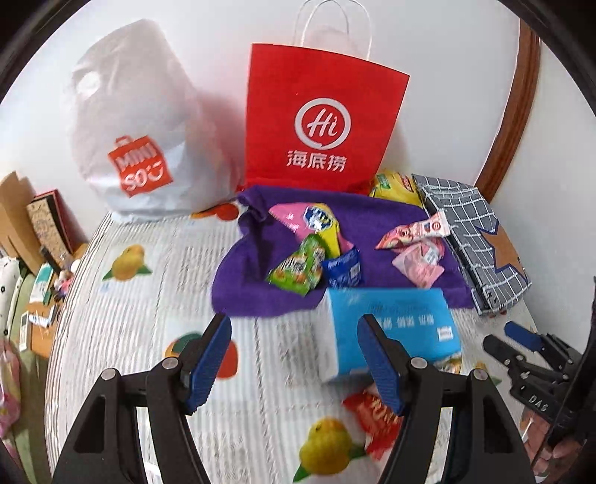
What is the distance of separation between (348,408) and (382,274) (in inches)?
7.54

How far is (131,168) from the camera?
0.822 feet

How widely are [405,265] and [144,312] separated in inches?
14.22

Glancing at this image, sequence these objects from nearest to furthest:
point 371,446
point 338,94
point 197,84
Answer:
point 371,446 < point 338,94 < point 197,84

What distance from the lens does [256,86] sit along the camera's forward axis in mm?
239

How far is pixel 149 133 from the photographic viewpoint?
21.3 centimetres

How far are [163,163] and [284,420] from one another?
0.341 meters

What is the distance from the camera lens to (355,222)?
1.264 ft

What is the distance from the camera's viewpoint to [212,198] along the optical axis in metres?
0.351

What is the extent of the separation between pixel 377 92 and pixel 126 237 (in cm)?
44.4

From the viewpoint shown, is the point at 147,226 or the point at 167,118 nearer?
the point at 167,118

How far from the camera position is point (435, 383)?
59mm

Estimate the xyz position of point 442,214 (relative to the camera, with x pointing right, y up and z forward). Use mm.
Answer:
(210, 62, 272)

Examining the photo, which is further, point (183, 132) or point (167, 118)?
point (183, 132)

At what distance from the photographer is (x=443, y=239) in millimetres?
335

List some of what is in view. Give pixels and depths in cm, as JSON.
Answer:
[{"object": "pink-yellow packet", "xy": [313, 220], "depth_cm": 28.5}, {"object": "white plastic bag", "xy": [138, 130], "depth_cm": 20.4}, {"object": "red paper bag", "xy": [320, 119], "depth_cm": 28.8}, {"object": "purple cloth", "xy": [380, 220], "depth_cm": 39.7}, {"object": "blue box", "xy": [395, 328], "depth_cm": 19.7}]

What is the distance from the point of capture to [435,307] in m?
0.218

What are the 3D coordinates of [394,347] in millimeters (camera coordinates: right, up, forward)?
(41, -36, 82)
